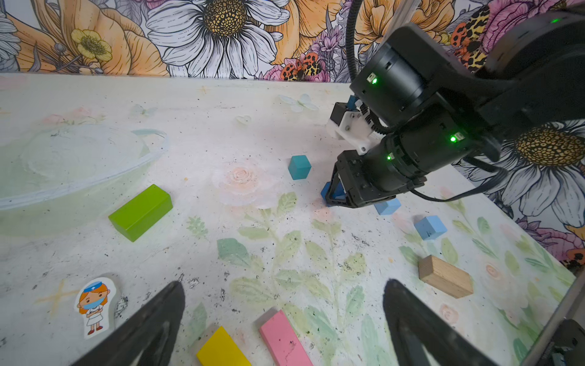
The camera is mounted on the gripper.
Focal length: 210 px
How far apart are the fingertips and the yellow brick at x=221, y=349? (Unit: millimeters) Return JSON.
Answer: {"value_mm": 162}
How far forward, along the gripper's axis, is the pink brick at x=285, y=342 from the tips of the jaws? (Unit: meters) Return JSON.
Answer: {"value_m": 0.058}
